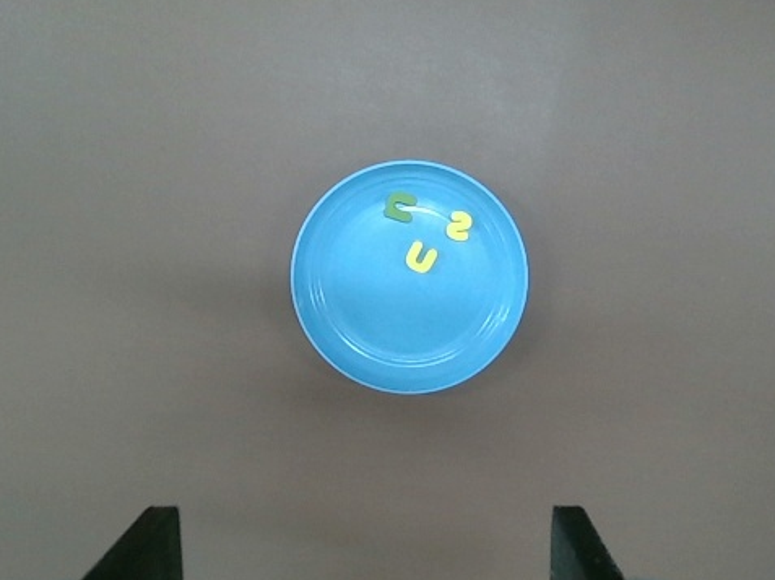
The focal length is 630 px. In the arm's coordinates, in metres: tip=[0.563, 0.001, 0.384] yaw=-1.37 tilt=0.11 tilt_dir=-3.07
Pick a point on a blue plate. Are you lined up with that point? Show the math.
Blue plate: at (408, 262)
Going straight down, the gripper lands at: (401, 267)
Error right in the image ≈ 0.006 m
Error up in the image ≈ 0.004 m
Image right, in the arm's axes = (cos(yaw), sin(yaw)) = (cos(-1.37), sin(-1.37)) = (0.199, -0.980)
Image up, in the arm's axes = (-sin(yaw), cos(yaw)) = (0.980, 0.199)
Move = error right × image right + error up × image up = 0.006 × (0.199, -0.980) + 0.004 × (0.980, 0.199) = (0.005, -0.005) m
New position = tip + move = (0.563, 0.001) + (0.005, -0.005) = (0.568, -0.004) m
Distance to move = √(0.005² + (-0.005)²) = 0.007 m
Lined up (within 0.02 m)? 0.007 < 0.02, so yes
